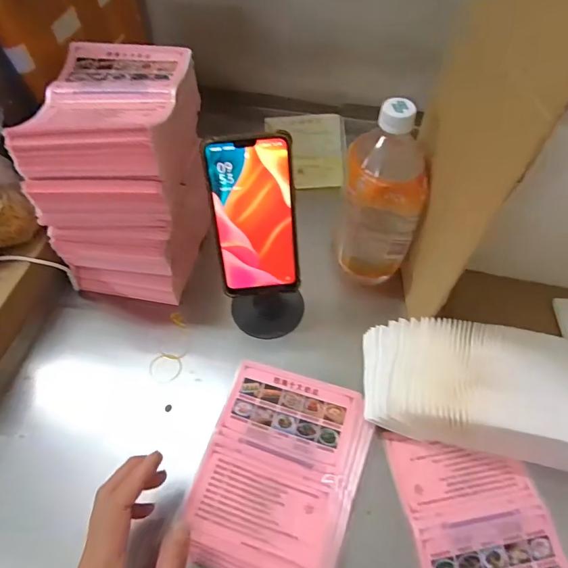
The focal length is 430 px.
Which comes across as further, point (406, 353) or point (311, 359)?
point (311, 359)

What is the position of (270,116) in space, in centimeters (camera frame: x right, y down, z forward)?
(-2.3, -28.3, 72.6)

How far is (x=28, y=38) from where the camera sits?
0.449 meters

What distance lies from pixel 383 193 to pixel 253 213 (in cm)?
12.2

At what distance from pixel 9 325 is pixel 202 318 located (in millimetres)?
195

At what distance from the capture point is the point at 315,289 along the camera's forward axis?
0.553m

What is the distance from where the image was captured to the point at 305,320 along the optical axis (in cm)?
55.5

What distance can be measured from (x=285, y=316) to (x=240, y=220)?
139 millimetres

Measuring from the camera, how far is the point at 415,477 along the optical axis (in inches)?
15.53

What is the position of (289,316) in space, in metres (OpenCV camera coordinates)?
(0.006, 0.037, 0.488)

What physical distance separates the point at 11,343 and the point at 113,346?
106mm

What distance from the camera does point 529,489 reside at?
1.274ft

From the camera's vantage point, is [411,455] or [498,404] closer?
[498,404]

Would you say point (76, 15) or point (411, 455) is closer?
point (411, 455)

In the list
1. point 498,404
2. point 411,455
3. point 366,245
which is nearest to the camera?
point 498,404

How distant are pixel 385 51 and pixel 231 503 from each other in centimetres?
57.1

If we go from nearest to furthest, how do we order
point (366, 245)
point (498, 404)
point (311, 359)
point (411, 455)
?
1. point (498, 404)
2. point (411, 455)
3. point (366, 245)
4. point (311, 359)

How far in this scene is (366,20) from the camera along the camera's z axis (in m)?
0.563

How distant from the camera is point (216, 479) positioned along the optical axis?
38.1cm

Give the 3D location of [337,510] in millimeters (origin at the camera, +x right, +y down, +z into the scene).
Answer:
(46, 195, 369)

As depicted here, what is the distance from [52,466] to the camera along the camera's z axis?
17.19 inches

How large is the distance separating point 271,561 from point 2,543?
0.839 ft

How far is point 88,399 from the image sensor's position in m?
0.476
